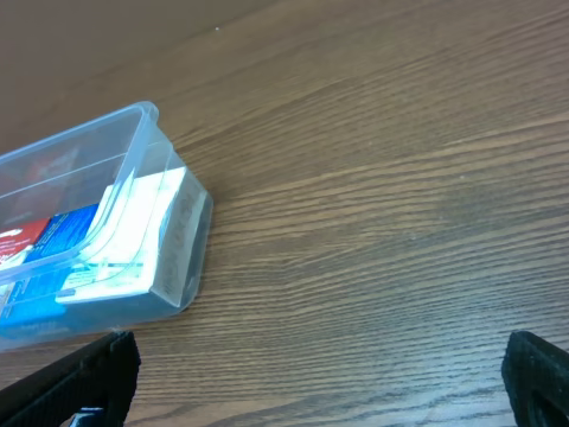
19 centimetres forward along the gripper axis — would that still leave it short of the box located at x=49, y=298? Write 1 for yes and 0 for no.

0

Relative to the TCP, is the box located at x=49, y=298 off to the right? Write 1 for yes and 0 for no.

0

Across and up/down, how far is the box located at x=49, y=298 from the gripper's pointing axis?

left: 19.6 centimetres, down: 10.3 centimetres

